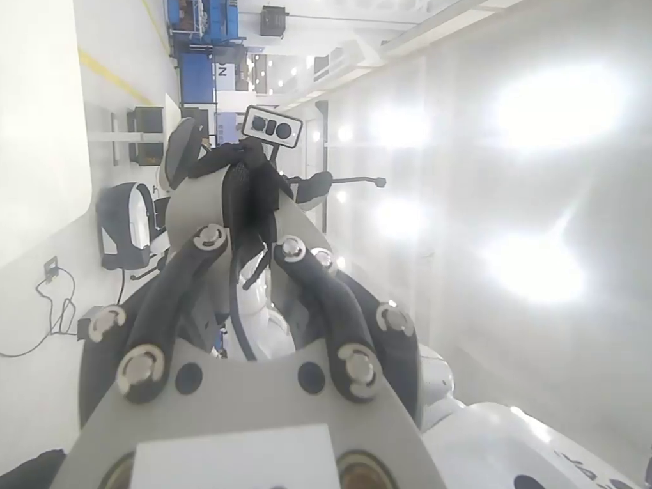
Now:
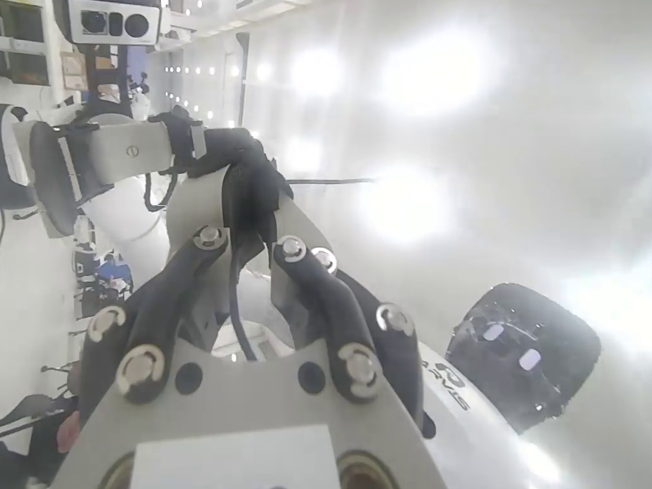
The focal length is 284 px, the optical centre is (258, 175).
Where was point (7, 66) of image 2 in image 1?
[136, 153]
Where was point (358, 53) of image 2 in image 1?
[449, 101]
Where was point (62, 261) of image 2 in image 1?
hidden
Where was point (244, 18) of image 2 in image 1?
[322, 88]
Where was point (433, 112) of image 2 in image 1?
[565, 153]
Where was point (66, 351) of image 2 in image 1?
hidden
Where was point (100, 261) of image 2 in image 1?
hidden
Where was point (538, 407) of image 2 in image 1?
out of view
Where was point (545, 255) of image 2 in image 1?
out of view
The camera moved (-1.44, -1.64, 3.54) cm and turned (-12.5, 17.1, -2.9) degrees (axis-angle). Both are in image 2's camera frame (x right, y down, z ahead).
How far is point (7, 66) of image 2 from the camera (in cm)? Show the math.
In image 1: (136, 153)
Lens distortion: small
With the camera's turn undone = (136, 153) rotated by (12.5, -17.1, 2.9) degrees = (10, 66)
Shift in x = 10 - 7 = 3 px, too small to triangulate
Estimated depth ≈ 234.9 cm
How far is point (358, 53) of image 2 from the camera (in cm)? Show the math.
In image 1: (449, 101)
Lens distortion: small
With the camera's turn undone = (449, 101) rotated by (12.5, -17.1, 2.9) degrees = (357, 53)
Shift in x = 357 - 358 = -1 px, too small to triangulate
Estimated depth ≈ 460.8 cm
